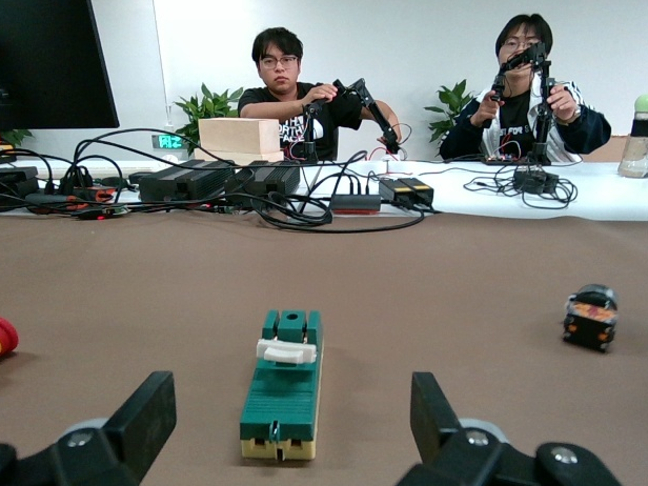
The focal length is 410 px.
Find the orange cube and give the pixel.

no orange cube in this image

What is the depth value of the surface at (583,365)?

32.5 centimeters

Find the difference in distance from the camera, the surface at (238,239) versus the load switch located at (284,383).

36.1 centimeters

